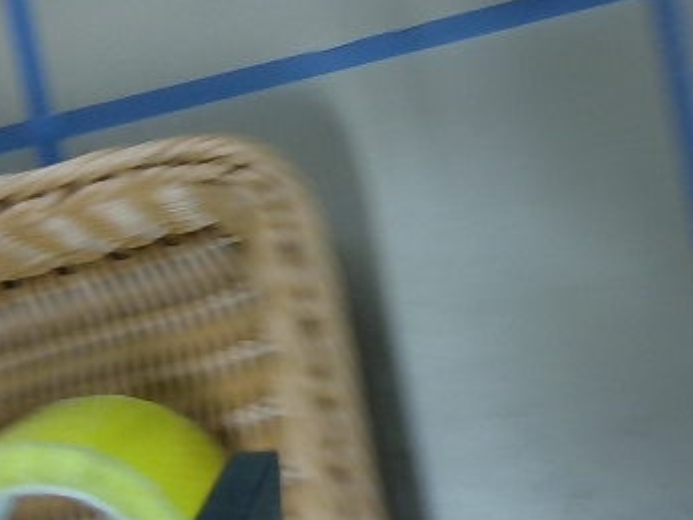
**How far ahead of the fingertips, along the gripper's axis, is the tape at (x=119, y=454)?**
About 14 centimetres

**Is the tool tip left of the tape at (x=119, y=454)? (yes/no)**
No

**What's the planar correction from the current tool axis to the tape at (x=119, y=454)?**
Left by 13 centimetres, then down by 6 centimetres

